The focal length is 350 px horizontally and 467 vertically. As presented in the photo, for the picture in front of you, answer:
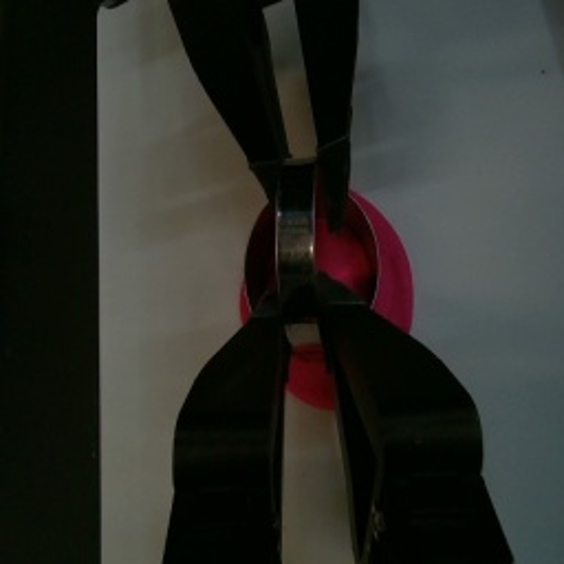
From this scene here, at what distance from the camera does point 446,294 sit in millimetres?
153

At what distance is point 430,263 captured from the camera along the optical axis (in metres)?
0.154

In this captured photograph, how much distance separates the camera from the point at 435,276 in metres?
0.154

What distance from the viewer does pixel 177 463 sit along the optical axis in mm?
70

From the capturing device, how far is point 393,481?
7.0 centimetres

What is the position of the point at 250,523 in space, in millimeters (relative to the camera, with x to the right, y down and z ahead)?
(-6, 35, 67)

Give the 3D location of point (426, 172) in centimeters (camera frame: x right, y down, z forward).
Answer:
(6.5, -3.7, 15.5)

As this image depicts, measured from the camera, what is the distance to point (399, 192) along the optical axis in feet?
0.513

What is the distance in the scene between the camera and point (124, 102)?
0.642ft

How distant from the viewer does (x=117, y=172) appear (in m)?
0.193

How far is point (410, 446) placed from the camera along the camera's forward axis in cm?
7.0

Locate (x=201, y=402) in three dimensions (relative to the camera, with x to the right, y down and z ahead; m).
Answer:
(-0.018, 0.021, 0.079)
